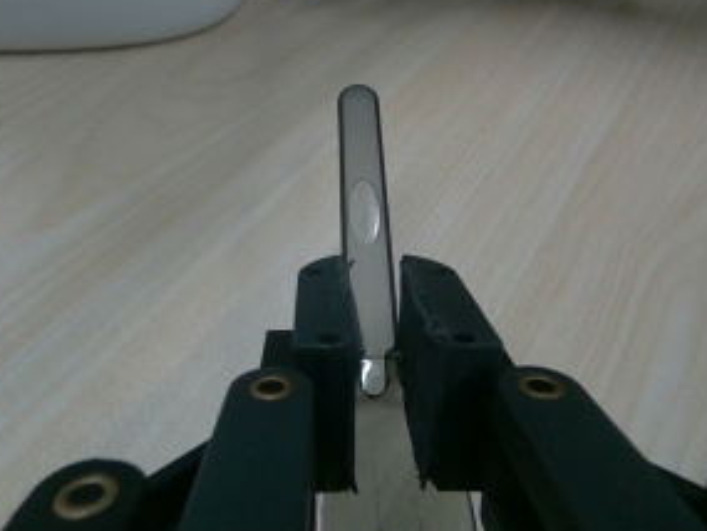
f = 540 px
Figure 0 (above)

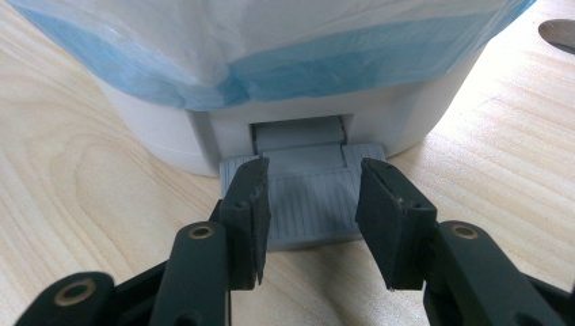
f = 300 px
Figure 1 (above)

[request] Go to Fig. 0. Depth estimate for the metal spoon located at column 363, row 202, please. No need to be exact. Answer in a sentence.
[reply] Seen from the camera, the metal spoon located at column 363, row 202 lies at a depth of 0.12 m.
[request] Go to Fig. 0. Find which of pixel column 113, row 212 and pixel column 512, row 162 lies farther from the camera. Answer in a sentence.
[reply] Depth comparison of pixel column 113, row 212 and pixel column 512, row 162: the farther is pixel column 512, row 162.
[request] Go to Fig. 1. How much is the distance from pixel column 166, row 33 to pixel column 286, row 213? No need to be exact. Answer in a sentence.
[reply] A straight line from pixel column 166, row 33 to pixel column 286, row 213 would be 0.06 m long.
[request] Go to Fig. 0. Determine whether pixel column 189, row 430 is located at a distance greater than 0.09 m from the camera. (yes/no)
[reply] Yes
